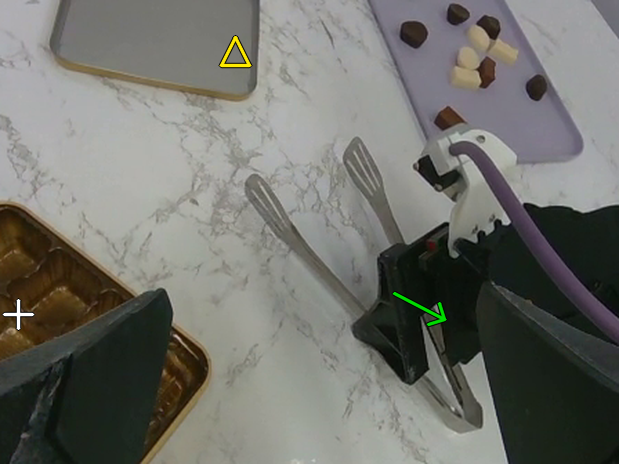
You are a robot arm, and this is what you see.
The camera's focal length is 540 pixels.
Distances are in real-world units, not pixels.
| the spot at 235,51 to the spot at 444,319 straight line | 35.6 cm. |
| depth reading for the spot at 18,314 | 35.4 cm. |
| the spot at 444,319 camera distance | 34.8 cm. |
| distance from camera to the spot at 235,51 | 55.4 cm. |
